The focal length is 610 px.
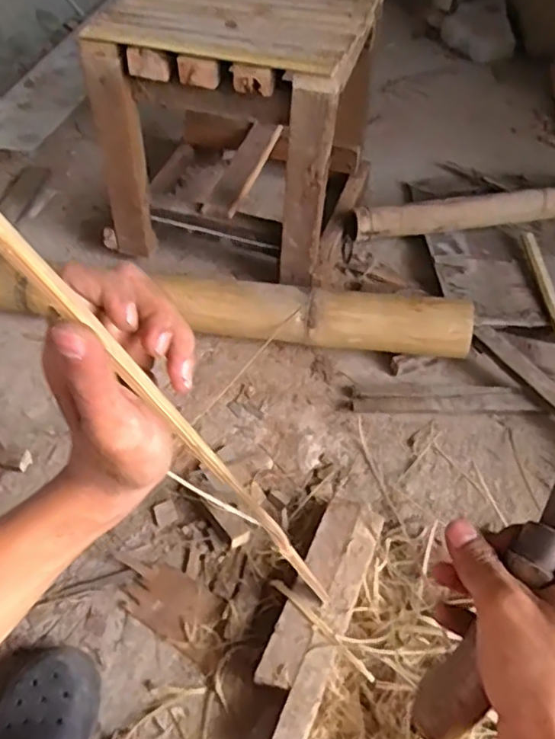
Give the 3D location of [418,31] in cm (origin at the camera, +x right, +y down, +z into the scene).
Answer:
(41.6, -100.2, 181.4)

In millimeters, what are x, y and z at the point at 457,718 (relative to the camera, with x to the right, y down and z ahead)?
(95, 183, 326)

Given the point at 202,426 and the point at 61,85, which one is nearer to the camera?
the point at 202,426

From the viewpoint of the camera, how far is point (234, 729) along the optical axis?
0.713m

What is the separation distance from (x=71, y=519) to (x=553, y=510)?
25.2 cm

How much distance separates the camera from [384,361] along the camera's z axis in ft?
3.306

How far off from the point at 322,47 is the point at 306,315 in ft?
1.223

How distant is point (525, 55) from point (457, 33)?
22.2 cm

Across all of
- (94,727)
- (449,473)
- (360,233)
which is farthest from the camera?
(360,233)

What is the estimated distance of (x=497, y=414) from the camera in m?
0.915

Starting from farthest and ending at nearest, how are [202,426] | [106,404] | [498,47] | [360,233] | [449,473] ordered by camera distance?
[498,47]
[360,233]
[202,426]
[449,473]
[106,404]

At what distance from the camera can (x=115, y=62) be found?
2.918ft

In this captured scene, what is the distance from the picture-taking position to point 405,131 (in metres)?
1.434

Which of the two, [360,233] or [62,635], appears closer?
[62,635]

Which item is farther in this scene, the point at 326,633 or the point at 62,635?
the point at 62,635

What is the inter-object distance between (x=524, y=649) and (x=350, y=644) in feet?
1.582

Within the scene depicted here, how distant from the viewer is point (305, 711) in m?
0.671

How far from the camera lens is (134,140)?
3.302ft

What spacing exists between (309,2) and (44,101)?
949 mm

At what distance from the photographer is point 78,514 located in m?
0.307

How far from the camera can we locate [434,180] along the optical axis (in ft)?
4.352

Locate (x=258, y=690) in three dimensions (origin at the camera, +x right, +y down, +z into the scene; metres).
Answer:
(-0.022, 0.383, 0.733)

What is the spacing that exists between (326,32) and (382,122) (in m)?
0.631
